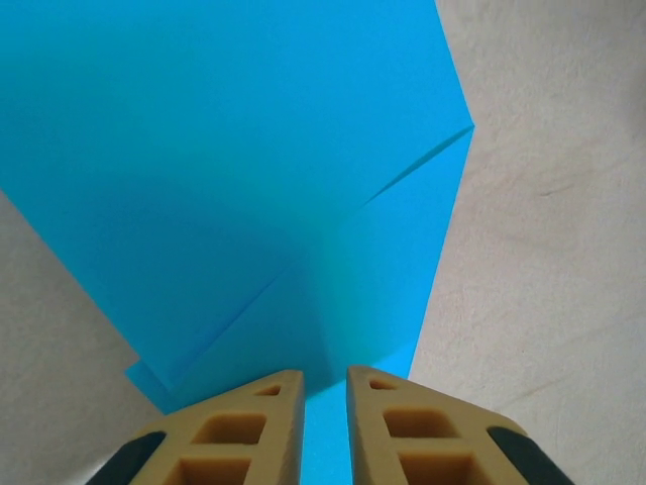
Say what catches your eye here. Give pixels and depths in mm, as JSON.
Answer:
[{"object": "folded paper", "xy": [253, 152], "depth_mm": 81}]

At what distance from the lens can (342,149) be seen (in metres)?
0.089

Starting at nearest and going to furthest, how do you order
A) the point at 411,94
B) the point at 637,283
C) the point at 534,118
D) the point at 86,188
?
the point at 86,188, the point at 411,94, the point at 534,118, the point at 637,283

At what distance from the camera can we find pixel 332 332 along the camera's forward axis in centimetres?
9.7

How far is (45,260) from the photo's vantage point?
72 mm

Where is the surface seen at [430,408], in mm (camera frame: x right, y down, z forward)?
(20, 30, 71)

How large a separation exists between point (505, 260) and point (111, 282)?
4.21 inches

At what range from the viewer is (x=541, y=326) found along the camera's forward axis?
13.3 cm

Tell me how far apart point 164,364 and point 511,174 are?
0.344ft

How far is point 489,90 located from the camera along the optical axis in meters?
0.106

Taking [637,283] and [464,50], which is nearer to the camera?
[464,50]

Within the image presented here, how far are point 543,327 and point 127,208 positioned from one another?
5.21 inches

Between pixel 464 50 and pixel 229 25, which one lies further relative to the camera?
pixel 464 50

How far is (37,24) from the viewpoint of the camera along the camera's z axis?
2.54 inches

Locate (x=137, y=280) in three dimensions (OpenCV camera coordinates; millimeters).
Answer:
(-36, 8, 78)

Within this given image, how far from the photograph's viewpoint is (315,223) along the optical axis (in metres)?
0.090

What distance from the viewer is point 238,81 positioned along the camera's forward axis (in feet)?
0.256

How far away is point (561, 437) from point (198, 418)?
147mm
